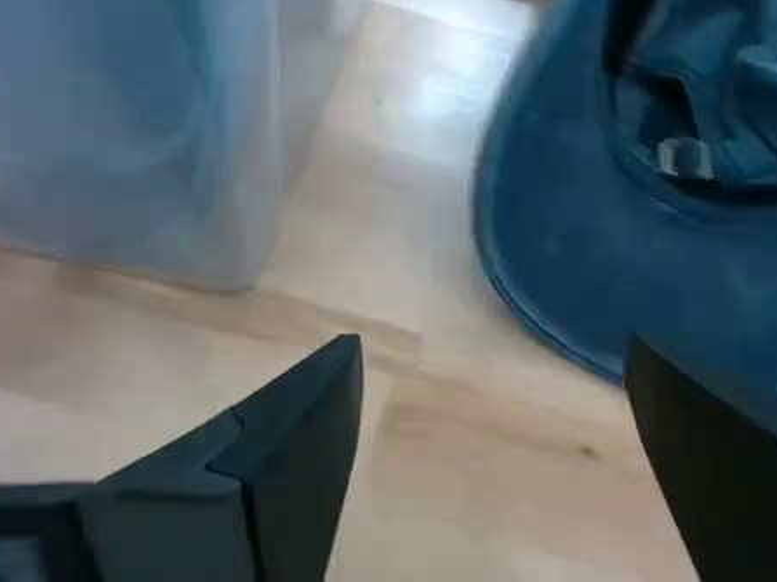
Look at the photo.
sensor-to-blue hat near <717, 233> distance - 221 mm.
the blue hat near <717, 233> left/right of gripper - Right.
